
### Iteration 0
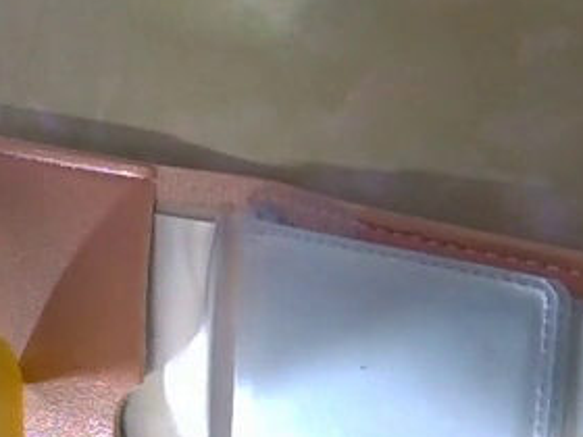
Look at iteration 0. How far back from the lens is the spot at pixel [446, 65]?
12.1 cm.

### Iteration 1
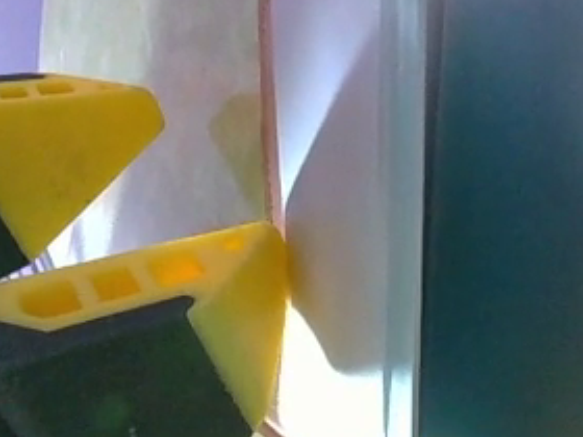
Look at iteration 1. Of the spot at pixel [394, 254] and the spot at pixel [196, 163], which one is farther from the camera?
The spot at pixel [196, 163].
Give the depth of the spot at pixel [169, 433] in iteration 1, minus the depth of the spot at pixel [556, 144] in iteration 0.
4.3 cm.
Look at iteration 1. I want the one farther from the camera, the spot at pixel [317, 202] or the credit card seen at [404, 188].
The spot at pixel [317, 202].
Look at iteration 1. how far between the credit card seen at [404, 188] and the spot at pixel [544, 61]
4.0 cm.
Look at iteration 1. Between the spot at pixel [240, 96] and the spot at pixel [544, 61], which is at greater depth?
The spot at pixel [240, 96].
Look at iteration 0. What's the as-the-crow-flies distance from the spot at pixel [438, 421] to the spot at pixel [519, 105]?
5.2 cm.
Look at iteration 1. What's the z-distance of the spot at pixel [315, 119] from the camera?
16.7 cm.
